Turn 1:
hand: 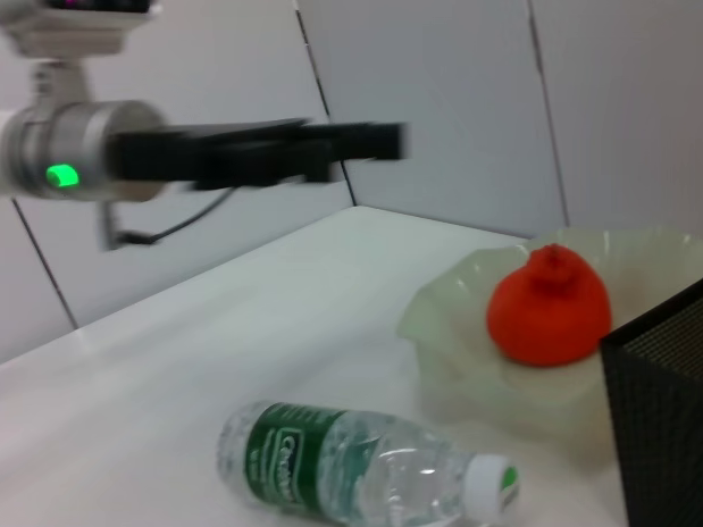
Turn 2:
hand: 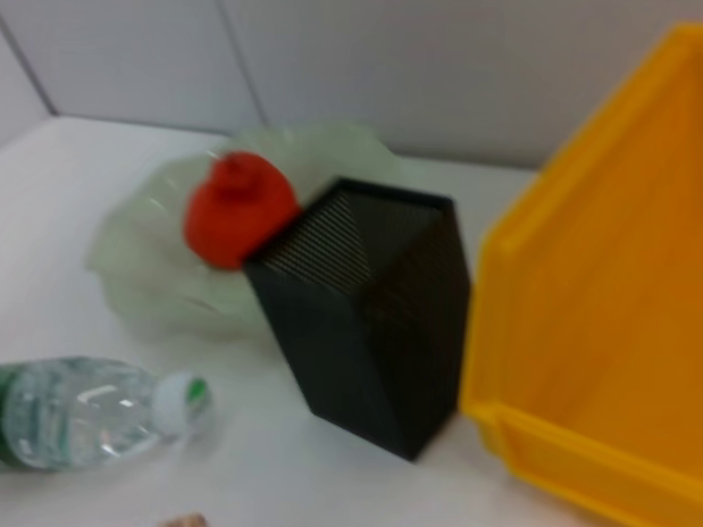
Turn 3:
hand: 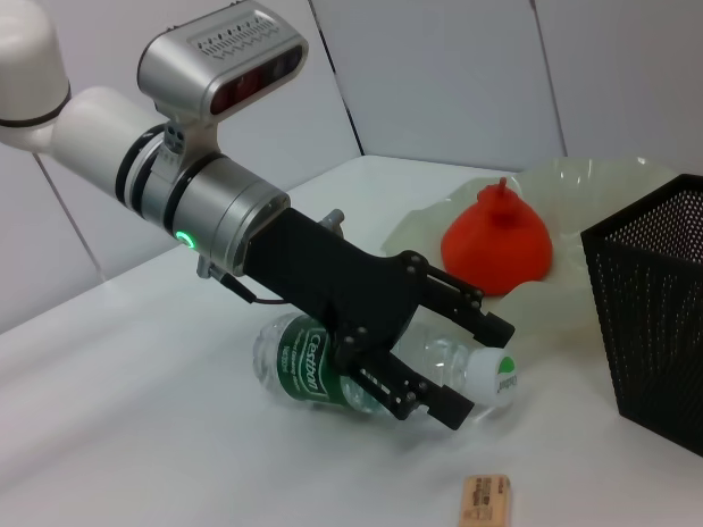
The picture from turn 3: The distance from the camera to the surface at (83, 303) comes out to 32.9 in.
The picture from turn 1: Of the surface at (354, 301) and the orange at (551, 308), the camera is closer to the orange at (551, 308).
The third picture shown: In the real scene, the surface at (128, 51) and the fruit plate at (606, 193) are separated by 23.3 in, point to point.
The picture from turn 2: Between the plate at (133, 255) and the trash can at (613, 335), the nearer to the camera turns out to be the trash can.
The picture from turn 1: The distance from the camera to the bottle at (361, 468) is 14.1 in.
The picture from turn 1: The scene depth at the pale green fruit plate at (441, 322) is 20.5 in.
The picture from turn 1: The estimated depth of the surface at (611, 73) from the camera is 21.1 in.
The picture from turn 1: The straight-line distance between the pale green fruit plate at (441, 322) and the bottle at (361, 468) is 7.2 in.
